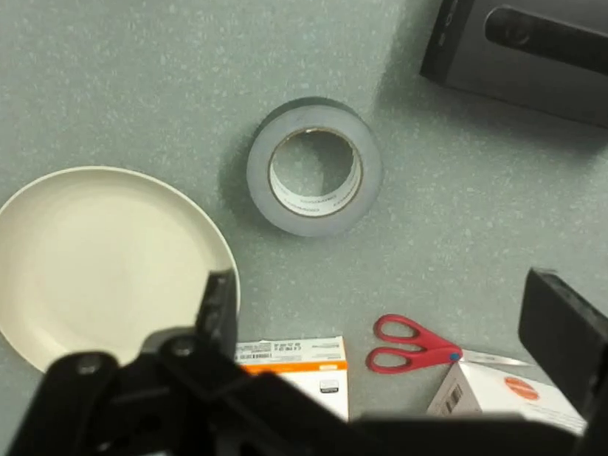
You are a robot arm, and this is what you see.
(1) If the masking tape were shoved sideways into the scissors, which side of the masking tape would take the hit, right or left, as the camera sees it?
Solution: right
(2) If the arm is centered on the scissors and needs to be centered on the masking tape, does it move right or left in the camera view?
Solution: left
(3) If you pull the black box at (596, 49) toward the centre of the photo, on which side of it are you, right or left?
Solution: left
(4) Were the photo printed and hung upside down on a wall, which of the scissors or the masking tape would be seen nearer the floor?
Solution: the masking tape
